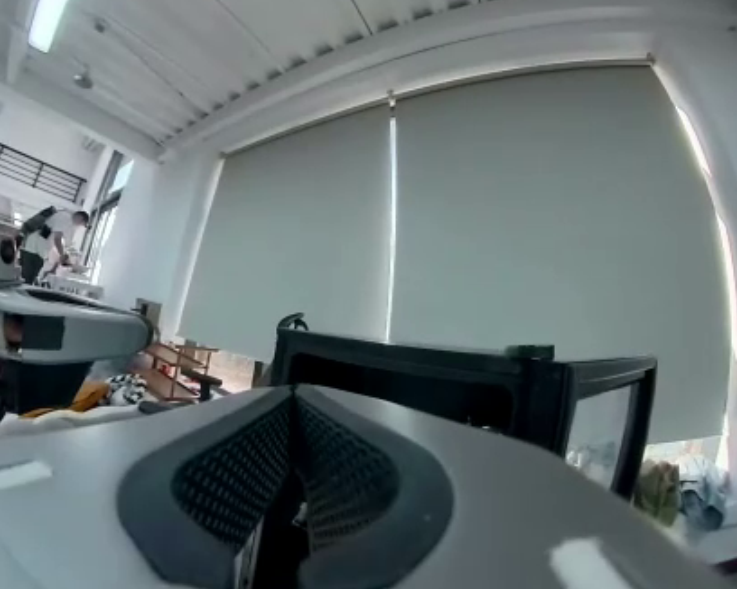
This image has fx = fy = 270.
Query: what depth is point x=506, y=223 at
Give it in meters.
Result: 1.46
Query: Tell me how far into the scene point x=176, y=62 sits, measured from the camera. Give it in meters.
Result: 1.44
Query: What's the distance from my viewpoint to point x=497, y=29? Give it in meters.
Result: 1.32
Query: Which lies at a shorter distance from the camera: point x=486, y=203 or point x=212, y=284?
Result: point x=486, y=203
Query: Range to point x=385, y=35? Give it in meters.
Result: 1.51
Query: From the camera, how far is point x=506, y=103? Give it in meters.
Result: 1.51
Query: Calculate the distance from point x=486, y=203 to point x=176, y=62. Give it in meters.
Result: 2.70
